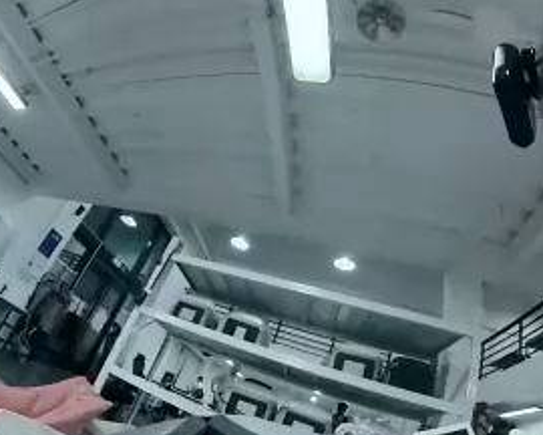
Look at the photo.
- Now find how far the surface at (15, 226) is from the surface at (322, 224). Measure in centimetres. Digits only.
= 440
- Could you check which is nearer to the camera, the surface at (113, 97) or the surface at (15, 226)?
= surface at (113, 97)
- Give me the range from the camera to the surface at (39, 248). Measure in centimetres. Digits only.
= 405
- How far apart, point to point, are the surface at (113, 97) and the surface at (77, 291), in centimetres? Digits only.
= 402
